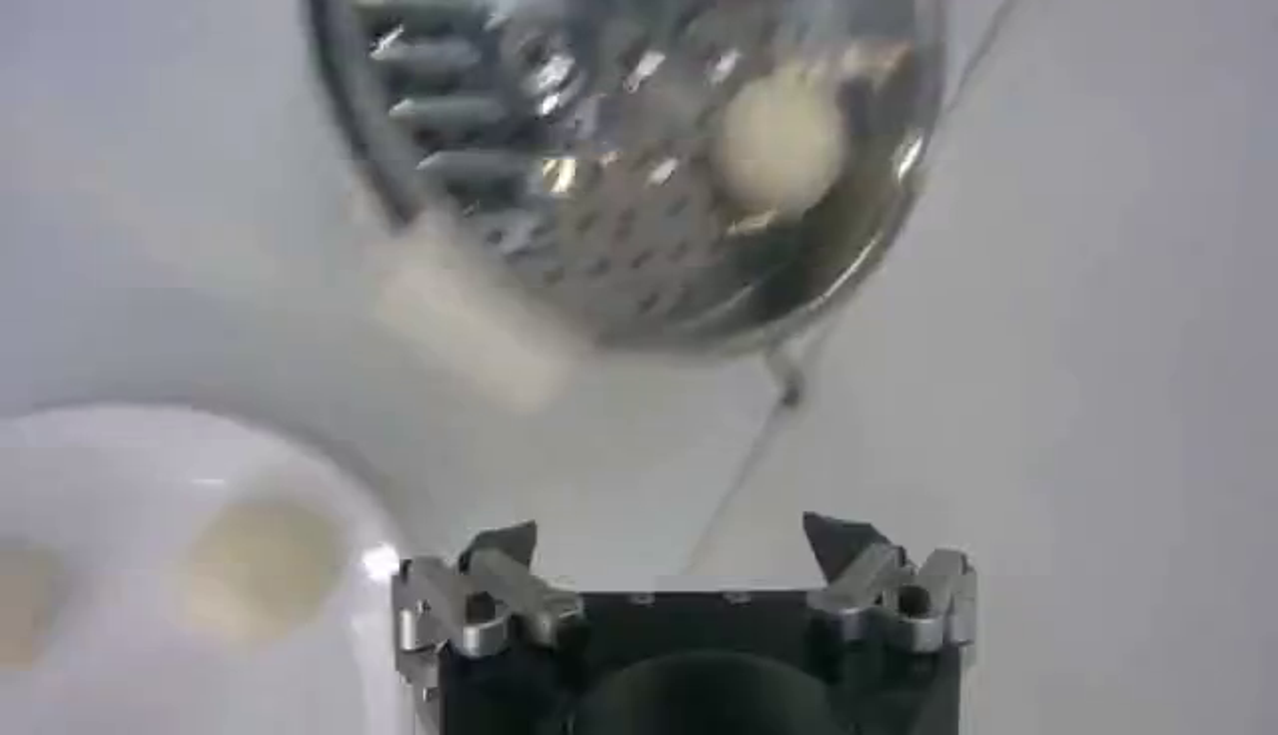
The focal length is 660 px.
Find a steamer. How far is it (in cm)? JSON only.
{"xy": [400, 138], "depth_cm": 27.4}
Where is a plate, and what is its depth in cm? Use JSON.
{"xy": [98, 480], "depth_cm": 34.9}
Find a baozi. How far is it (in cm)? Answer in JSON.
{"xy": [781, 136], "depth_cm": 35.7}
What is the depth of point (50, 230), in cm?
33.6
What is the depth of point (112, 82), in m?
0.347
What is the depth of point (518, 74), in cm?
30.5
